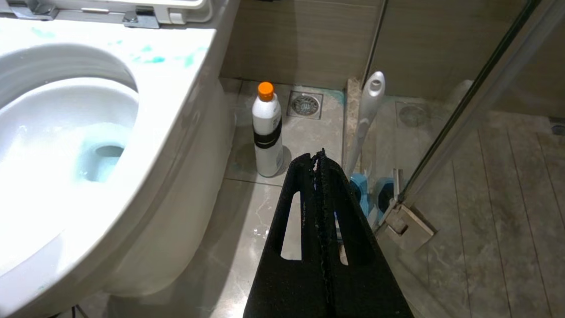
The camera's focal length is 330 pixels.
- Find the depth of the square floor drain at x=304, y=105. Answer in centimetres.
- approximately 99.0 centimetres
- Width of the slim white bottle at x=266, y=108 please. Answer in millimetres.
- approximately 61 millimetres
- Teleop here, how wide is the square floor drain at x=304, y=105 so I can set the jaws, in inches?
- approximately 4.0 inches
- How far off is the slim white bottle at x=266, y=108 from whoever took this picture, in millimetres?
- approximately 657 millimetres
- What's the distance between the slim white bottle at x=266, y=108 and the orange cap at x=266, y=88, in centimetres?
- approximately 4.0 centimetres
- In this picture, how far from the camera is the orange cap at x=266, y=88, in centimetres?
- approximately 64.0 centimetres
